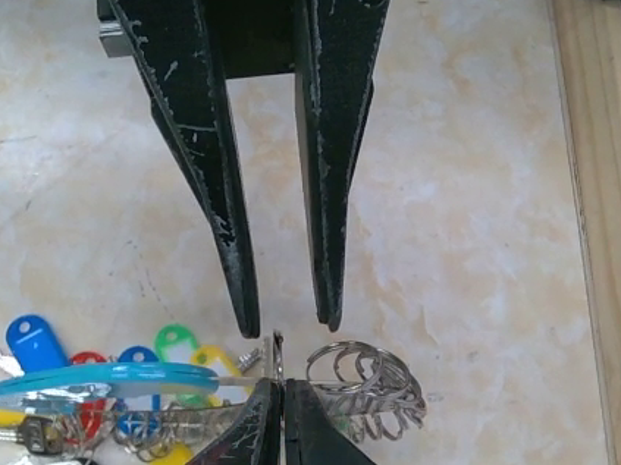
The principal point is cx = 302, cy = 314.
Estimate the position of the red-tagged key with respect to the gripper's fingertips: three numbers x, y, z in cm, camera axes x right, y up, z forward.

-10.3, -3.4, 14.1

